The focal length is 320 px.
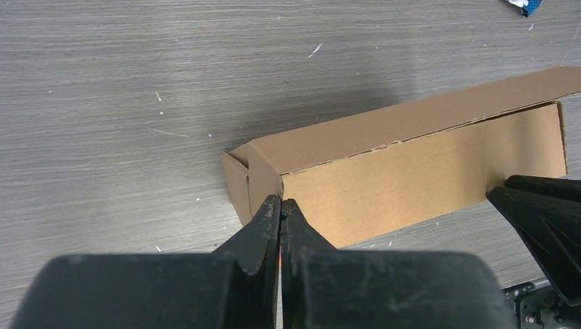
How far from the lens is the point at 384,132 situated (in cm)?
20.1

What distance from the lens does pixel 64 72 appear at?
306 mm

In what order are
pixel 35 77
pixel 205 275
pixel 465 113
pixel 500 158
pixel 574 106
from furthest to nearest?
1. pixel 574 106
2. pixel 35 77
3. pixel 500 158
4. pixel 465 113
5. pixel 205 275

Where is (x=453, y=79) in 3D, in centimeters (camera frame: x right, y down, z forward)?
(22.5, -11.7, 43.7)

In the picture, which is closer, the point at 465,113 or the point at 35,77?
the point at 465,113

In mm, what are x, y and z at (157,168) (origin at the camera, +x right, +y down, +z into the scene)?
(-145, 4, 339)

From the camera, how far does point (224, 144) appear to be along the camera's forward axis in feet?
1.172

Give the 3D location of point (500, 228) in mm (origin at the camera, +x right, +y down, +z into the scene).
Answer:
(323, 98, 487)

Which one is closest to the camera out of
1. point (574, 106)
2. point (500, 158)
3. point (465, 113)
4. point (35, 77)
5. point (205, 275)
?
point (205, 275)

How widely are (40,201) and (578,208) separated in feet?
1.440

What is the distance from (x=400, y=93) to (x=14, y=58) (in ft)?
1.394

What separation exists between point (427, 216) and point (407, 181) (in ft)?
0.106

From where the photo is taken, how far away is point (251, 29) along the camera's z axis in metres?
0.354

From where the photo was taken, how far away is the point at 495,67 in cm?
45.6

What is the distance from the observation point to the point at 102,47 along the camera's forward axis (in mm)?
314

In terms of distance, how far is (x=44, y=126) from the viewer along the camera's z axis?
1.002 ft

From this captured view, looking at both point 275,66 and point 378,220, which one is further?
point 275,66

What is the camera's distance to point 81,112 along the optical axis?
31.4cm

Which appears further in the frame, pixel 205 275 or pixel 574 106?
pixel 574 106

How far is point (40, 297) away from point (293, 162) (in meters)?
0.151

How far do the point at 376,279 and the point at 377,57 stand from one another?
411mm

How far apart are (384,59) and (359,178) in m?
0.257

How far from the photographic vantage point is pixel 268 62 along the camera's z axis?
36.4 cm
